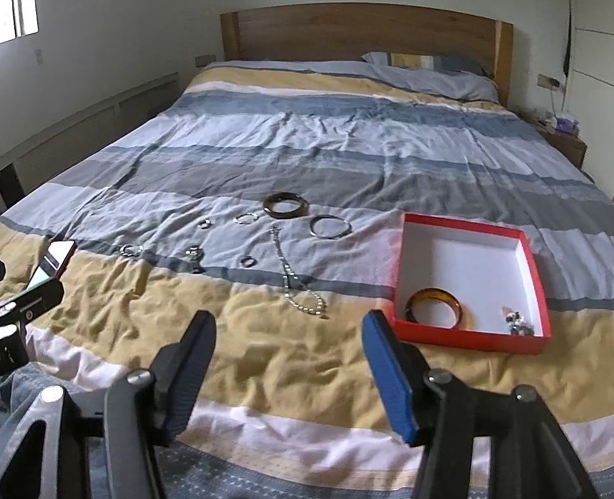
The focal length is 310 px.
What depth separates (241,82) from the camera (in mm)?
1392

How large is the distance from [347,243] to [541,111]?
2.01 metres

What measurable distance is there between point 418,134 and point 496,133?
13.58 inches

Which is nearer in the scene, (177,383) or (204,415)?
(177,383)

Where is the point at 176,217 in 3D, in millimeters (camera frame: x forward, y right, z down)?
(528, -235, -56)

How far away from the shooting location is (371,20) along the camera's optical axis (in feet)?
4.73

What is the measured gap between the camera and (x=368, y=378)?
29.5 centimetres

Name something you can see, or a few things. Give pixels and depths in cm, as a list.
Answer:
- red box [472, 334]: 30.1 cm

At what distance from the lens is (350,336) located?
0.34 metres

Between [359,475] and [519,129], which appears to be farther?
[519,129]

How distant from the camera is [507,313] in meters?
0.35

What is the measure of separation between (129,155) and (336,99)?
33.18 inches

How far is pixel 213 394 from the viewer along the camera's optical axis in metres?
0.29

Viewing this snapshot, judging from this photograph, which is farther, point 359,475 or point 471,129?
point 471,129

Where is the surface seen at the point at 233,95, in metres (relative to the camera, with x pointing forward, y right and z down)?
(1.285, -0.333, -0.707)

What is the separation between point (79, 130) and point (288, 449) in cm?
177.0

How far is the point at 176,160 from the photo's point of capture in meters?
0.74

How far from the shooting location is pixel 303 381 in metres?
0.30
